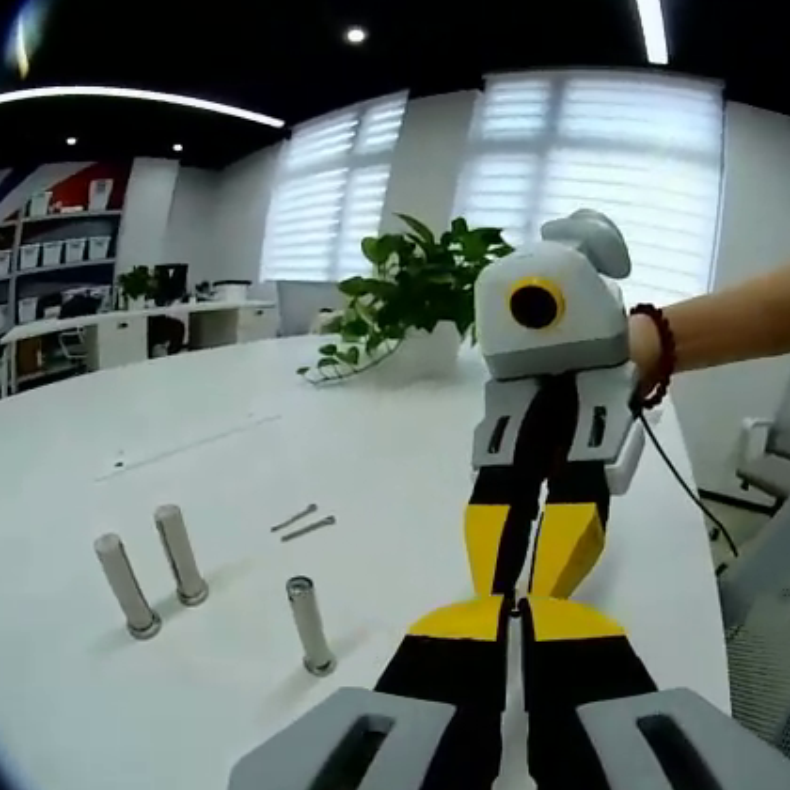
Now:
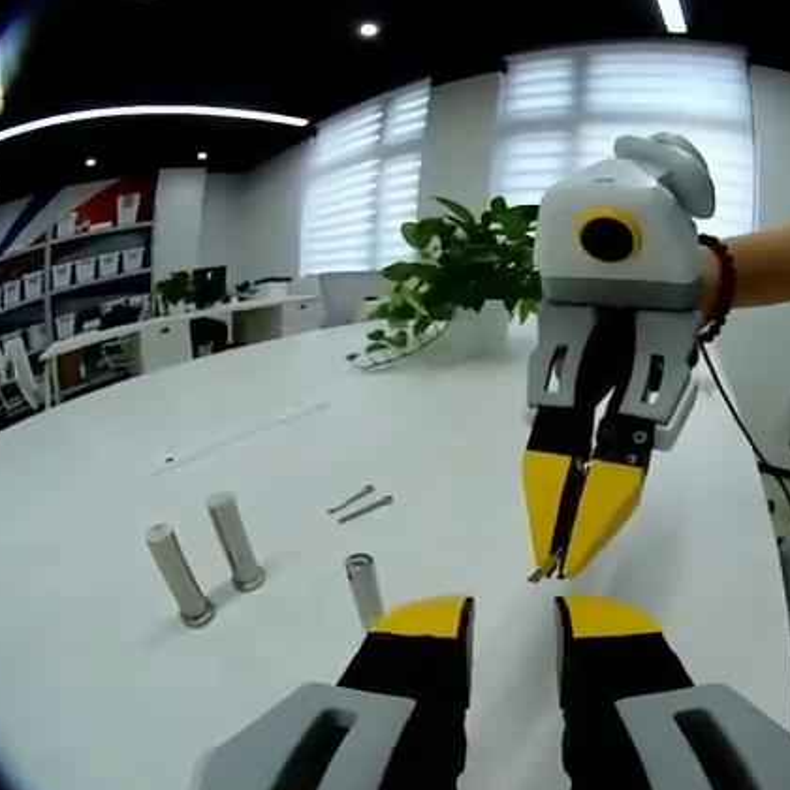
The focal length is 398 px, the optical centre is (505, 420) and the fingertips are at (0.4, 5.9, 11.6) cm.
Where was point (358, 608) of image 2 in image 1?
[298, 628]
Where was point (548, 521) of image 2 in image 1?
[488, 565]
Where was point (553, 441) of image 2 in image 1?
[494, 495]
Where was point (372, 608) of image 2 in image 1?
[312, 629]
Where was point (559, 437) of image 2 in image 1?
[499, 491]
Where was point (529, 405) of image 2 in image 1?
[473, 466]
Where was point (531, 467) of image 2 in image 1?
[472, 517]
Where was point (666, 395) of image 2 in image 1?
[611, 440]
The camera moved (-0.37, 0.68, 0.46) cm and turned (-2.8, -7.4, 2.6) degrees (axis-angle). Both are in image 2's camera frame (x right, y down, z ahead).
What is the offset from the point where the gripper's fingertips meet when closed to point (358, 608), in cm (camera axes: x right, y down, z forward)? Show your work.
Same point in image 1: (298, 628)
Lens distortion: too large to triangulate
Depth by eye ≈ 16.9 cm
Right of the camera ≈ -7.2 cm
Down from the camera ≈ 9.2 cm
From the fingertips = (right, down, depth) − fingertips = (-7.2, 9.2, 16.9) − (0.4, 5.9, 11.6) = (-7.6, 3.3, 5.3) cm
Between the fingers? no
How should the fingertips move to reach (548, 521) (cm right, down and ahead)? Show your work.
Same point in image 1: (488, 565)
Lens distortion: too large to triangulate
Depth by eye ≈ 14.8 cm
Right of the camera = (x − centre x) × depth / focal length = (548 − 505) × 14.8 / 398 = 1.6 cm
Down from the camera = (y − centre y) × depth / focal length = (521 − 420) × 14.8 / 398 = 3.8 cm
From the fingertips = (right, down, depth) − fingertips = (1.6, 3.8, 14.8) − (0.4, 5.9, 11.6) = (1.2, -2.1, 3.2) cm
Between the fingers? no
